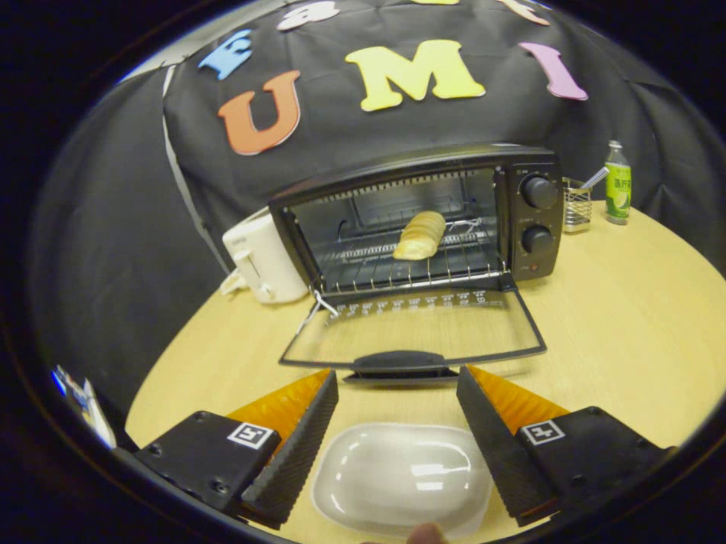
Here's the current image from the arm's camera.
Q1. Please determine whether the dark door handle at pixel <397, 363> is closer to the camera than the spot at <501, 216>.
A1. Yes.

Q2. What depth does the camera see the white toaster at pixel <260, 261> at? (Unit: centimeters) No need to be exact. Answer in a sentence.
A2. From where the picture was taken, the white toaster at pixel <260, 261> is about 35cm away.

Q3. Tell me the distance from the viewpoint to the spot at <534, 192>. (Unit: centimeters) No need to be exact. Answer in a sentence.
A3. The spot at <534, 192> is at a depth of 18cm.

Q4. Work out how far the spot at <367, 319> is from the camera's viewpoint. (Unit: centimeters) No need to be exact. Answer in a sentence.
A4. Along the camera's viewing axis, the spot at <367, 319> is 30cm out.

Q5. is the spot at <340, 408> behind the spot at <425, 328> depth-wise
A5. No.

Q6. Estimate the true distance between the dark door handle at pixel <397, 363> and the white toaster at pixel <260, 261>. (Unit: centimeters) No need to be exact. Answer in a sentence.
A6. The estimated distance from the white toaster at pixel <260, 261> to the dark door handle at pixel <397, 363> is 26cm.

